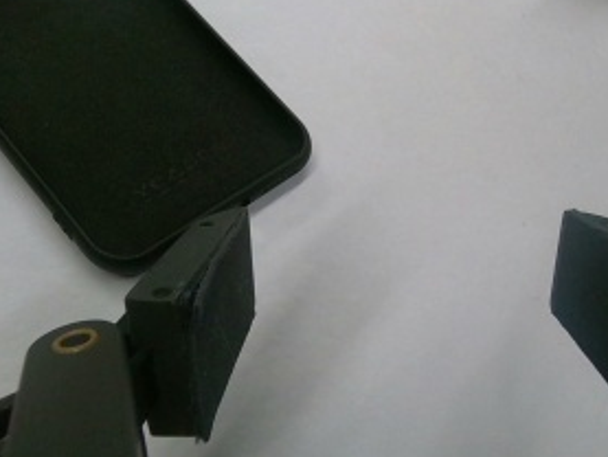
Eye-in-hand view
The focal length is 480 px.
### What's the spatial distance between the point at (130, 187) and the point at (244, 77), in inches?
Around 2.4 in.

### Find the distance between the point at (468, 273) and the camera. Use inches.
About 6.3 in from the camera.

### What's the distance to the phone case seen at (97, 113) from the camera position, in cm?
Its depth is about 16.1 cm.

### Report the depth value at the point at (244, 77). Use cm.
That's 17.9 cm.

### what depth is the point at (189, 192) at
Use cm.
Its depth is about 15.4 cm.

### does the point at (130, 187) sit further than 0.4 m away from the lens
no

